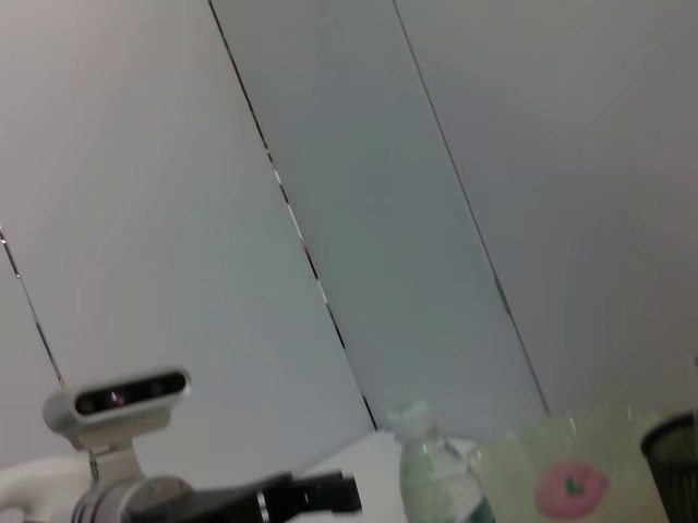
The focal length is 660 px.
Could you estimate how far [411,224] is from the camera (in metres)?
0.824

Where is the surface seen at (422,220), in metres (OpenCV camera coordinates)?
(0.080, -0.052, 0.802)

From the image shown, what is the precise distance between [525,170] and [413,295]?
280mm

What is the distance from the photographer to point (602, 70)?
545mm

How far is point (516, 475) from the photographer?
66.3 cm

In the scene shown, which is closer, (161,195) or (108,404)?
(108,404)

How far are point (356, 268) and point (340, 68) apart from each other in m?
0.289

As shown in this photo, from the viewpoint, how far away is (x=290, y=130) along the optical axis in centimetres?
98.7

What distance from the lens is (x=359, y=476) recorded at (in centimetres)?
89.5

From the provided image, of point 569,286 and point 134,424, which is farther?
point 569,286

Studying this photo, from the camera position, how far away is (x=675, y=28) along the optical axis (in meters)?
0.488

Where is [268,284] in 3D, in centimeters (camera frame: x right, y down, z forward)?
(-13.8, 3.4, 104.0)

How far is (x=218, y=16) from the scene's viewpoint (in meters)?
1.049

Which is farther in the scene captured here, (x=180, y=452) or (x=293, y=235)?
(x=293, y=235)

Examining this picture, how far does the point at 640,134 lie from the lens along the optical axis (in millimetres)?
538

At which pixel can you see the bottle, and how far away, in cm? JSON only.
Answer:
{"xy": [431, 477], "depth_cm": 46.6}

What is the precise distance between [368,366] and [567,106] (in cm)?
57.6

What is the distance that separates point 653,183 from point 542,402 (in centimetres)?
30.0
